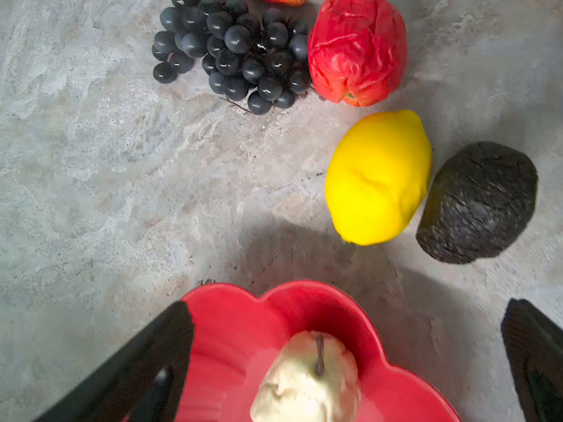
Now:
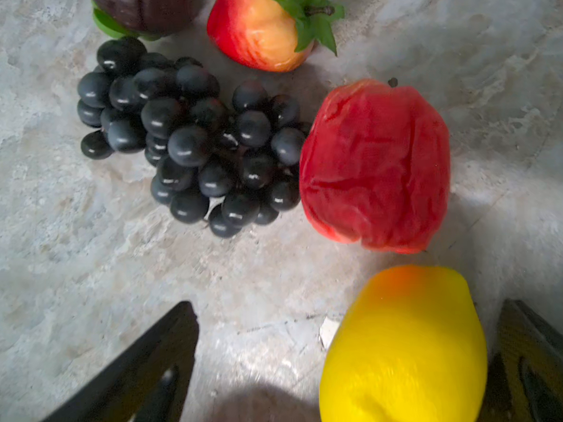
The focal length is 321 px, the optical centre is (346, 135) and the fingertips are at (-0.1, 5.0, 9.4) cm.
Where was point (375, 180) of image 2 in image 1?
[352, 37]
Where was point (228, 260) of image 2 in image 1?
[260, 144]
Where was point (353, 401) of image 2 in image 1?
[344, 171]
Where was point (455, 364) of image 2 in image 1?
[407, 144]
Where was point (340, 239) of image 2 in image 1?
[335, 93]
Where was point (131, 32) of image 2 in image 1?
out of view
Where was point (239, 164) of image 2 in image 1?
[268, 61]
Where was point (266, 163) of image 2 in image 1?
[286, 58]
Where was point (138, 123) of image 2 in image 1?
[203, 31]
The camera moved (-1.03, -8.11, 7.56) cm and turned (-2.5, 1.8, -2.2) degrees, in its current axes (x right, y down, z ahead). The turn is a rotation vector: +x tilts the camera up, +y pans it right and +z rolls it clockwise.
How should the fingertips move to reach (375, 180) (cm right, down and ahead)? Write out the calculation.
Same point in image 1: (352, 37)
Lens distortion: small
Without the rotation = (352, 37) rotated by (2.5, -1.8, 2.2) degrees = (346, 22)
Shift in y = 22 - 180 = -158 px
Pixels from centre = 22 - 135 = -113 px
Depth = (focal length · move down - pixels from centre · move ahead) / shift = (321 · (-8.11) - (-113) · 7.56) / (-158) = (-2603.31 - (-854.28)) / (-158) = -1749.03 / (-158) = 11.1 cm
Right of the camera = (x - centre x) · depth / focal length = (375 - 346) · 11.1 / 321 = 1.0 cm
Down from the camera = (y - centre y) · depth / focal length = (180 - 135) · 11.1 / 321 = 1.6 cm
From the fingertips = (right, down, depth) - fingertips = (1.0, 1.6, 11.1) - (-0.1, 5.0, 9.4) = (1.1, -3.4, 1.7) cm
Between the fingers? no
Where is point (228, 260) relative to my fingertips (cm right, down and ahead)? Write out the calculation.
Same point in image 1: (260, 144)
Lens distortion: small
Without the rotation = (260, 144) rotated by (2.5, -1.8, 2.2) degrees = (249, 126)
Shift in y = 126 - 260 = -134 px
Pixels from centre = 126 - 135 = -9 px
Depth = (focal length · move down - pixels from centre · move ahead) / shift = (321 · (-8.11) - (-9) · 7.56) / (-134) = (-2603.31 - (-68.04)) / (-134) = -2535.27 / (-134) = 18.9 cm
Right of the camera ≈ -7.0 cm
Down from the camera ≈ 6.9 cm
From the fingertips = (right, down, depth) - fingertips = (-7.0, 6.9, 18.9) - (-0.1, 5.0, 9.4) = (-6.9, 1.9, 9.5) cm
Between the fingers? no
